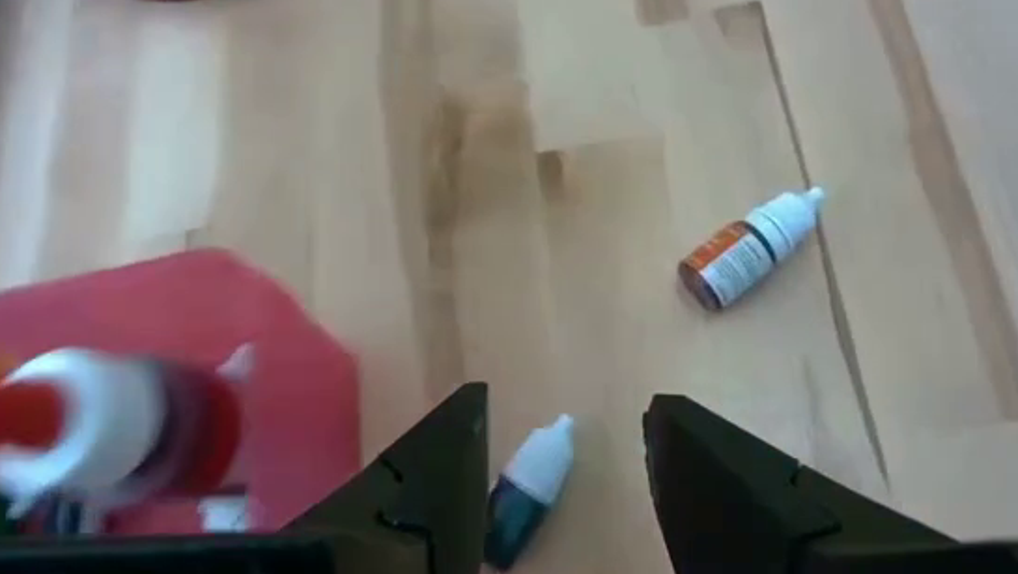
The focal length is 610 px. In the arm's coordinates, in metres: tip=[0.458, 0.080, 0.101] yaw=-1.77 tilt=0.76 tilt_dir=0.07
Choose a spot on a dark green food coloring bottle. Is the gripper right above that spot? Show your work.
Dark green food coloring bottle: pixel (527, 492)
Where the gripper would land: (620, 467)
Offset right in the image ≈ -0.027 m
Offset up in the image ≈ -0.008 m
Image right, in the arm's axes = (cos(yaw), sin(yaw)) = (cos(-1.77), sin(-1.77)) = (-0.198, -0.980)
Image up, in the arm's axes = (-sin(yaw), cos(yaw)) = (0.980, -0.198)
Move = offset right · image right + offset up · image up = -0.027 · (-0.198, -0.980) + (-0.008) · (0.980, -0.198) = (-0.002, 0.028) m
Goal = tip + move = (0.458, 0.080) + (-0.002, 0.028) = (0.456, 0.108) m
Distance to move = √((-0.002)² + 0.028²) = 0.028 m
Lined up (within 0.02 m)? 0.028 ≥ 0.02, so no
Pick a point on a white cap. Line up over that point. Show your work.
White cap: pixel (781, 221)
Where the gripper would land: (620, 467)
Offset right in the image ≈ 0.053 m
Offset up in the image ≈ 0.067 m
Image right, in the arm's axes = (cos(yaw), sin(yaw)) = (cos(-1.77), sin(-1.77)) = (-0.198, -0.980)
Image up, in the arm's axes = (-sin(yaw), cos(yaw)) = (0.980, -0.198)
Move = offset right · image right + offset up · image up = 0.053 · (-0.198, -0.980) + 0.067 · (0.980, -0.198) = (0.055, -0.065) m
Goal = tip + move = (0.458, 0.080) + (0.055, -0.065) = (0.513, 0.015) m
Distance to move = √(0.055² + (-0.065)²) = 0.085 m
Lined up already (within 0.02 m)? 0.085 ≥ 0.02, so no
